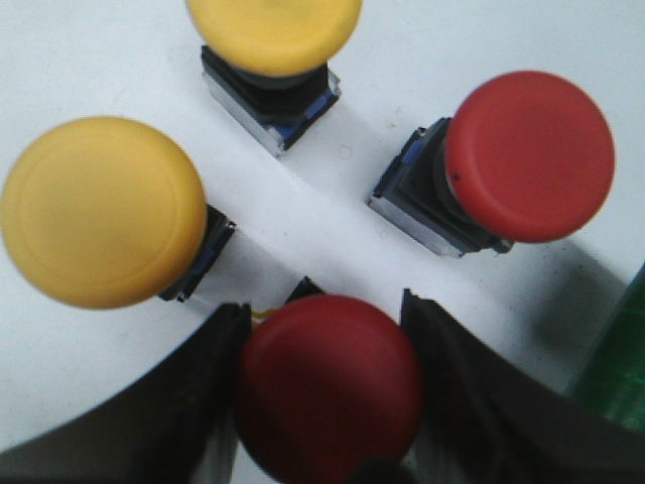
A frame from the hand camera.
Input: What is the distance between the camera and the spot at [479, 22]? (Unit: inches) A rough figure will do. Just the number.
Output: 8
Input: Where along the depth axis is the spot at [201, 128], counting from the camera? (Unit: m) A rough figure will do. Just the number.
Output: 0.18
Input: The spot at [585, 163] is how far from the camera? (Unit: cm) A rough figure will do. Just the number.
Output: 11
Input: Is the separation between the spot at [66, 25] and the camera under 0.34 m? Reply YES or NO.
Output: YES
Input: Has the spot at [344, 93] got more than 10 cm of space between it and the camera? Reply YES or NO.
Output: YES
